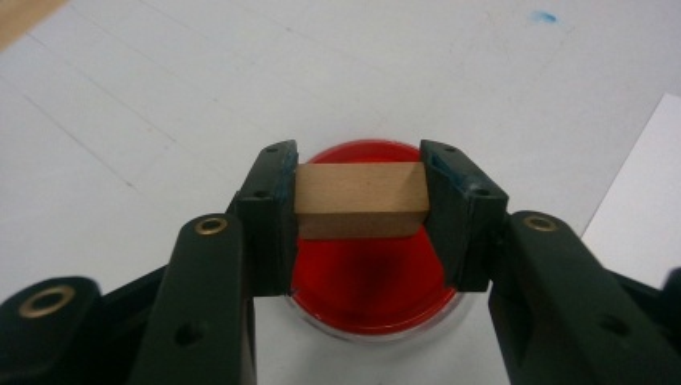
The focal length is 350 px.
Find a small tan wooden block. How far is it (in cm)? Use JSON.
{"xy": [358, 199], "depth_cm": 8.5}
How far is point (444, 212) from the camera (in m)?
0.08
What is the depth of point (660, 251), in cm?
12.9
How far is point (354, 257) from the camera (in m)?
0.13
